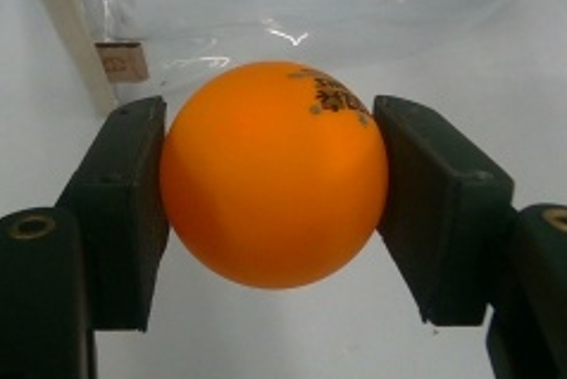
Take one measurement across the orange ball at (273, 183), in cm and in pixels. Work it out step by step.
True size: about 4.1 cm
Endpoints: (273, 63), (273, 289)
Size in pixels = 289 - 63 = 226 px
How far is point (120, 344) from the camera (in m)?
0.23
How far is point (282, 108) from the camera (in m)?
0.09
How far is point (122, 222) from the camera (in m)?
0.08
